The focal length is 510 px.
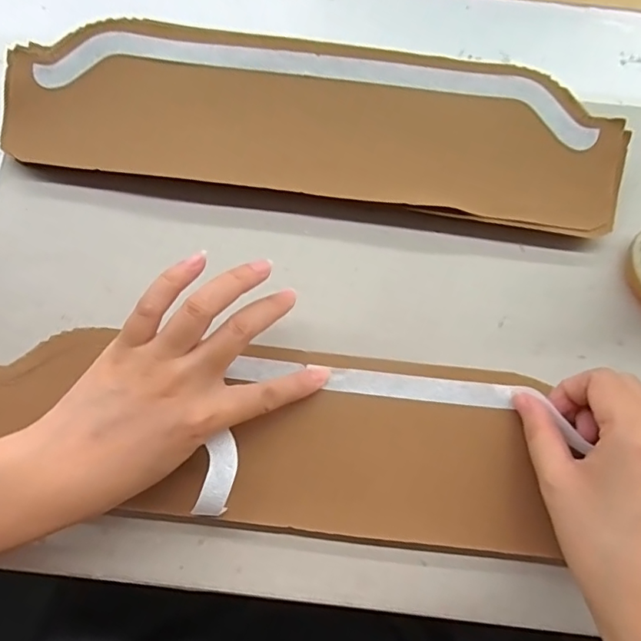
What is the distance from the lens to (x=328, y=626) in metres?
0.411

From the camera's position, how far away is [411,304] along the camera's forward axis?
1.169 ft

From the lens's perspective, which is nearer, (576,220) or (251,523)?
(251,523)

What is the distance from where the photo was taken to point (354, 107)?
0.368 meters

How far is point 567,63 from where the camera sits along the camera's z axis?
0.407 metres

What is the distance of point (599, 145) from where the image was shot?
0.356 meters

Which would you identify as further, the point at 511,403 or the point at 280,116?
the point at 280,116

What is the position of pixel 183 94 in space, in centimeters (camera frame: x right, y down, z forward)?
(-9.7, -15.9, 36.7)

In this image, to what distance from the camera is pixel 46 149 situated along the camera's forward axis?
0.361 meters

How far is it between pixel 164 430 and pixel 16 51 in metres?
0.292

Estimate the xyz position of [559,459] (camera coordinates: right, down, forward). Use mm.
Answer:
(127, 74, 274)

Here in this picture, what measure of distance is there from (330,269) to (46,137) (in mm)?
219

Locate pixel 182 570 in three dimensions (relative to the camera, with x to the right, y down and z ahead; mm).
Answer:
(-81, 147, 295)

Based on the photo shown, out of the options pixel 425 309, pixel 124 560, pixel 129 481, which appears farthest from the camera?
pixel 425 309

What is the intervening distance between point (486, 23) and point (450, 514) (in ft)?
1.214

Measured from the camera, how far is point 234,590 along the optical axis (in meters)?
0.293

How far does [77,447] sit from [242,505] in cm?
10.1

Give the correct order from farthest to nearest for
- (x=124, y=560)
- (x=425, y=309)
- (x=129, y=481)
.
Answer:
(x=425, y=309)
(x=124, y=560)
(x=129, y=481)

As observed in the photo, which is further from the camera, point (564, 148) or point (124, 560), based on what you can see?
point (564, 148)

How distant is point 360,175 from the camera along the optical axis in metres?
0.372

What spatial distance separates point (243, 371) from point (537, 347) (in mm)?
195

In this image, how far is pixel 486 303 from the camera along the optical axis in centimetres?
35.3

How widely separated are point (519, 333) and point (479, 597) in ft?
0.544
